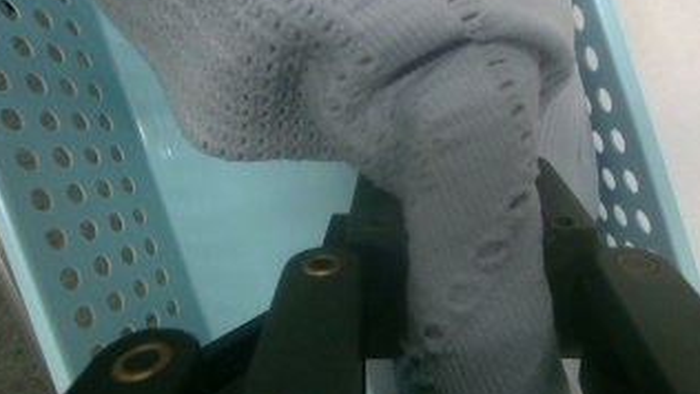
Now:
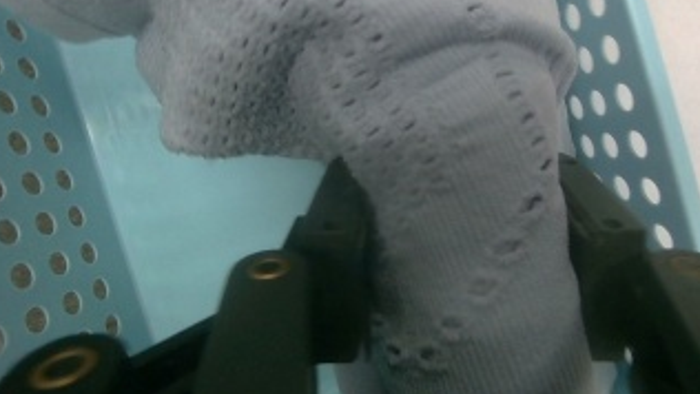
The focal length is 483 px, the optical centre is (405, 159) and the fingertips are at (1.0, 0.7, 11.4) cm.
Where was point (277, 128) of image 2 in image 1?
[298, 137]
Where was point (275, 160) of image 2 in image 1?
[304, 164]
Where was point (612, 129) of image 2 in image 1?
[598, 128]
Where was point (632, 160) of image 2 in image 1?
[615, 155]
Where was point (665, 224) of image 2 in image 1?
[646, 220]
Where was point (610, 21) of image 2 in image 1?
[588, 32]
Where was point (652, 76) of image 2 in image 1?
[624, 80]
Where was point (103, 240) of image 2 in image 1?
[160, 234]
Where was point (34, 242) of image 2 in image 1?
[107, 234]
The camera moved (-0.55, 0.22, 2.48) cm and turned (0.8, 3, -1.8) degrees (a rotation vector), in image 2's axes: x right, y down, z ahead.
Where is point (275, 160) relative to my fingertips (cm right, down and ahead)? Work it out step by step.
In image 1: (304, 164)
Lens distortion: small
Without the rotation = (304, 164) rotated by (-0.8, -3, 1.8) degrees = (277, 167)
Parallax in y = 167 − 160 = 7 px, too small to triangulate
Depth by eye ≈ 20.7 cm
Right of the camera = (x − centre x) × depth / focal length = (275 − 405) × 20.7 / 483 = -5.6 cm
Down from the camera = (y − centre y) × depth / focal length = (160 − 159) × 20.7 / 483 = 0.0 cm
From the fingertips = (right, down, depth) − fingertips = (-5.6, 0.0, 20.7) − (1.0, 0.7, 11.4) = (-6.6, -0.7, 9.3) cm
Between the fingers? no
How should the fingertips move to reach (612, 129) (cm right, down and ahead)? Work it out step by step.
In image 1: (598, 128)
Lens distortion: small
Without the rotation = (598, 128) rotated by (-0.8, -3, 1.8) degrees = (570, 141)
Parallax in x = 570 − 612 = -42 px
Pixels from centre = 570 − 405 = 165 px
Depth = (focal length × move right − pixels from centre × move ahead) / parallax = (483 × (-0.55) − 165 × 2.48) / (-42) = (-265.65 − 409.2) / (-42) = -674.85 / (-42) = 16.1 cm
Right of the camera = (x − centre x) × depth / focal length = (612 − 405) × 16.1 / 483 = 6.9 cm
Down from the camera = (y − centre y) × depth / focal length = (129 − 159) × 16.1 / 483 = -1.0 cm
From the fingertips = (right, down, depth) − fingertips = (6.9, -1.0, 16.1) − (1.0, 0.7, 11.4) = (5.9, -1.7, 4.7) cm
Between the fingers? no
